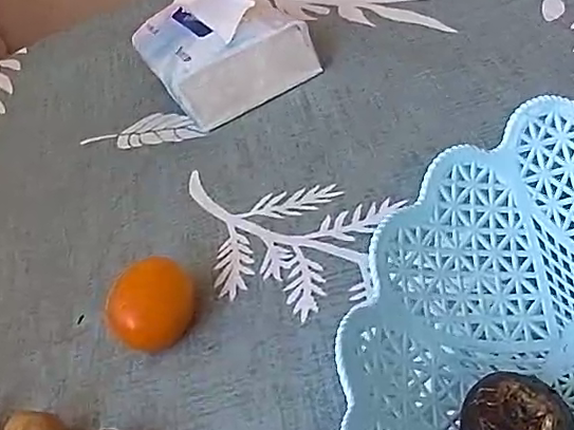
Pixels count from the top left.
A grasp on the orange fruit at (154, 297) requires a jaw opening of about 41 mm.
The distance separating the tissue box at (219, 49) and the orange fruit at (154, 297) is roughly 184 mm.
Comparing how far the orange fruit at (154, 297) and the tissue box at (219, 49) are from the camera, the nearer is the orange fruit.
